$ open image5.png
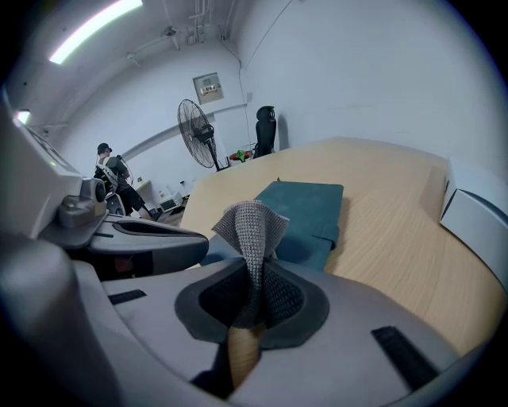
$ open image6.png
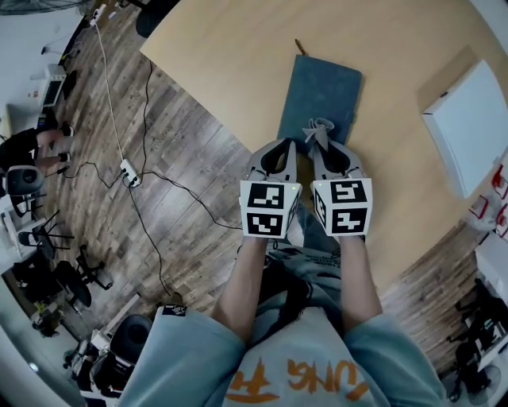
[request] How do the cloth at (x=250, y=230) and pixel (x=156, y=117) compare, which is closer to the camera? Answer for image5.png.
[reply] the cloth at (x=250, y=230)
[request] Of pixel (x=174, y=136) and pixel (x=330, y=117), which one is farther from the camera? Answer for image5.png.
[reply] pixel (x=174, y=136)
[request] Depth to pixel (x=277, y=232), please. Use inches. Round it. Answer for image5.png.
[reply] approx. 4 inches
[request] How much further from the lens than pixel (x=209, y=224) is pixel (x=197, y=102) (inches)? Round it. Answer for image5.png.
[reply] approx. 57 inches
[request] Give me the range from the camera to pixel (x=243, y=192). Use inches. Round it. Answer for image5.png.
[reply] approx. 12 inches
